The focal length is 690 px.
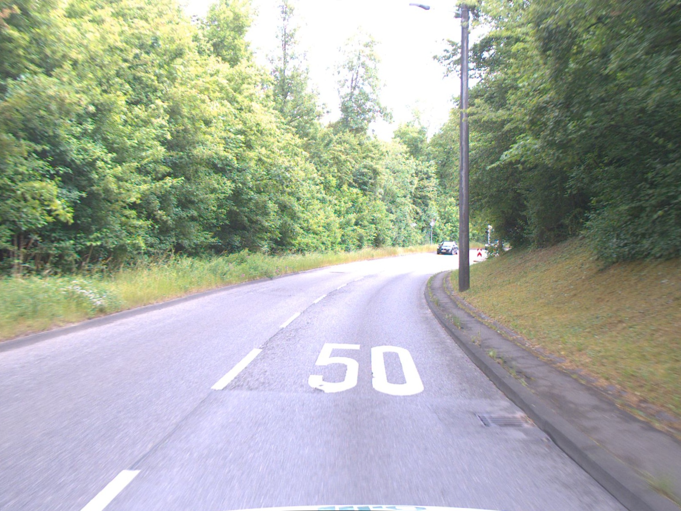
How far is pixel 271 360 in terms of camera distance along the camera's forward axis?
988 centimetres

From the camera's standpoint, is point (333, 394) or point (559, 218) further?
point (559, 218)

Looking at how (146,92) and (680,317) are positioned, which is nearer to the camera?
(680,317)

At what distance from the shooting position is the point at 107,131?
682 inches

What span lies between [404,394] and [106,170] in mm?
11024

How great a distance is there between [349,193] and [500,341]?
43677 millimetres

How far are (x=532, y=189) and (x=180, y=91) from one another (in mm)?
13725

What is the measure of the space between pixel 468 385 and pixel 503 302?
29.7 feet

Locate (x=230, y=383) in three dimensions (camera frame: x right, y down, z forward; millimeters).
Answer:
(-1295, 1427, 8078)

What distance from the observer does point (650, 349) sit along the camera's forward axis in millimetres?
8003

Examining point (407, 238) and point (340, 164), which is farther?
point (407, 238)

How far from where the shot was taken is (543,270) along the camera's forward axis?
65.6 feet

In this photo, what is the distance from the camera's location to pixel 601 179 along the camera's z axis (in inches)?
750

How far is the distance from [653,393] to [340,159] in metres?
49.6

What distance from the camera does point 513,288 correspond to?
62.0 feet

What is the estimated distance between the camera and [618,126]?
15.1 meters

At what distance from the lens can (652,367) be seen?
7448 millimetres

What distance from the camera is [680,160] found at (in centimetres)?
1307

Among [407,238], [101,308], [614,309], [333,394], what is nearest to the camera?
[333,394]

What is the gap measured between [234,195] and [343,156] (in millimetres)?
32740

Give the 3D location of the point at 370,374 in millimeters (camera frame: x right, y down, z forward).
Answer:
(397, 1482, 8964)

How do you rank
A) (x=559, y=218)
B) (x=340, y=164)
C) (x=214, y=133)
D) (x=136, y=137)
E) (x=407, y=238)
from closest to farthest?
(x=136, y=137), (x=214, y=133), (x=559, y=218), (x=340, y=164), (x=407, y=238)

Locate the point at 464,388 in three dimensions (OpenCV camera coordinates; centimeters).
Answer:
(147, 150, 820)
